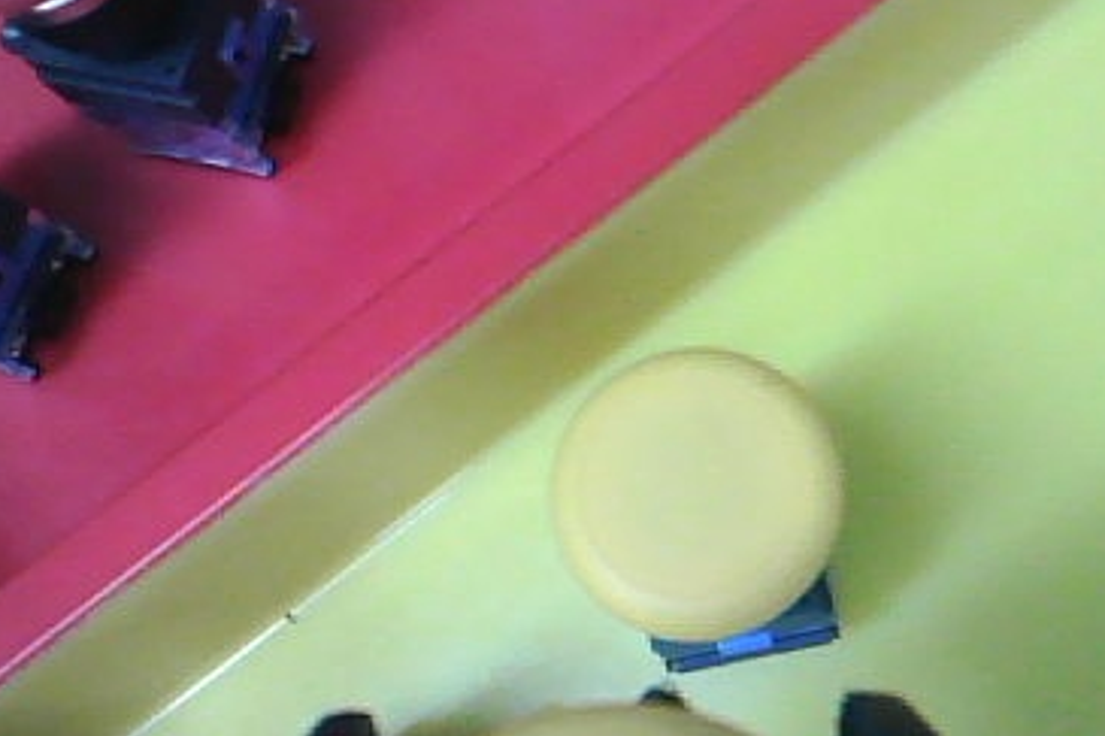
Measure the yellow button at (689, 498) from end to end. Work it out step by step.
Actual size ≈ 3.7 cm
Edge pixels: (568, 560), (825, 431)
Size in the image = √((825 - 568)² + (560 - 431)²) = 288 px
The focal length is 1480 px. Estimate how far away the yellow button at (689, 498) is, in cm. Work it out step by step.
Distance = focal length × actual size / size in the image = 1480 × 3.7 / 288 = 19.0 cm
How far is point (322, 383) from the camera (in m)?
0.251
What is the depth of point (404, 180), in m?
0.291
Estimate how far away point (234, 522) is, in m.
0.253
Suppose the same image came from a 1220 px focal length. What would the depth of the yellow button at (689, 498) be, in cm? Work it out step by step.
Distance = focal length × actual size / size in the image = 1220 × 3.7 / 288 = 15.7 cm
